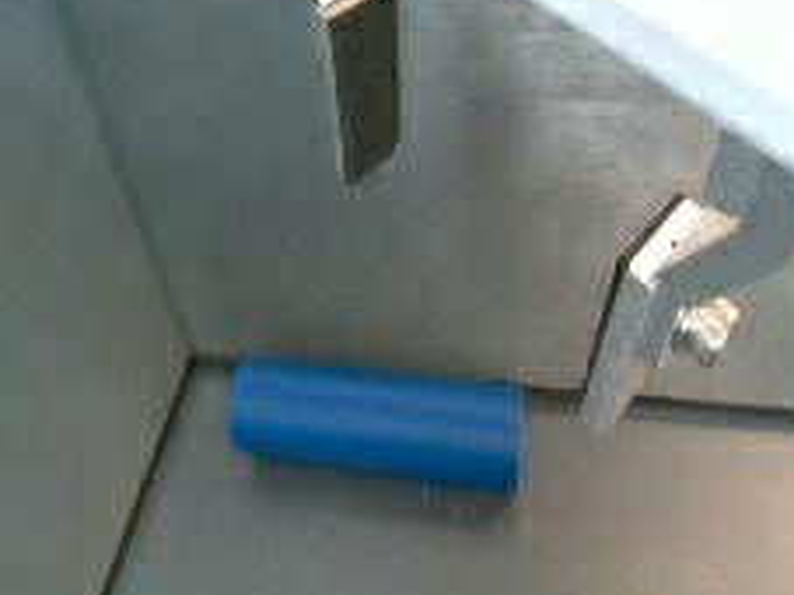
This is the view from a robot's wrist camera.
Operator: Could you tell me how long the smooth blue cylinder is in the real world? Round it. Tell me briefly.
Robot: Roughly 15 cm at its longest.
Operator: Give me the depth of the smooth blue cylinder. Round it. Answer in a sentence.
Robot: I'd say 27 cm.
